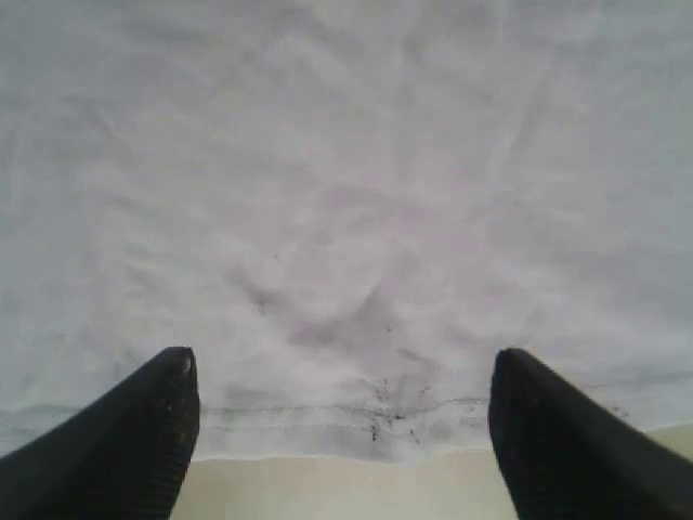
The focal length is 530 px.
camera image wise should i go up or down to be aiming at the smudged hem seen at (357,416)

In the camera picture, the jaws need to travel toward the smudged hem seen at (357,416) by going down.

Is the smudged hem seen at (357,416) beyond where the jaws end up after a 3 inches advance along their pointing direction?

no

